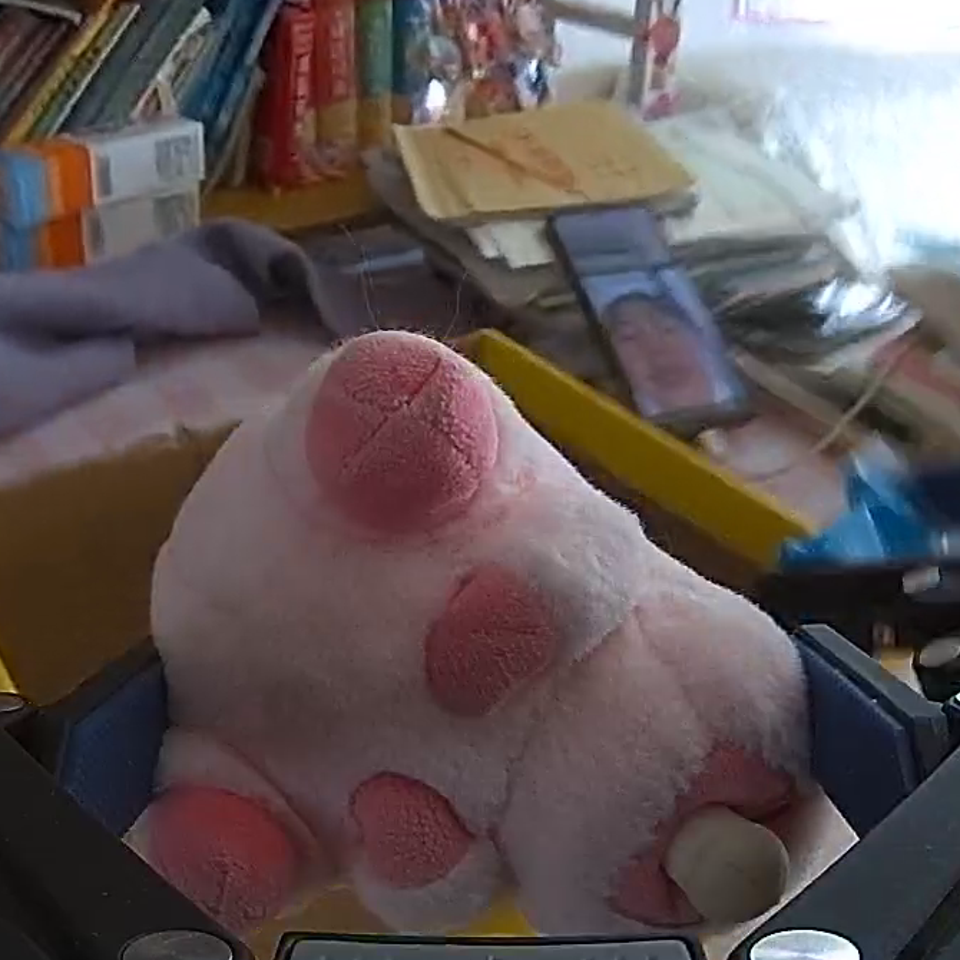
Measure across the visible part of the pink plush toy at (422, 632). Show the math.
Physical size ≈ 7.7 cm
Edge pixels: (153, 631), (783, 634)
Apparent size = √((783 - 153)² + (634 - 631)²) = 630 px
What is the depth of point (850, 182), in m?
1.169
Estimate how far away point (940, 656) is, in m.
0.144
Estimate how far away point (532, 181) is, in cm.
67.6
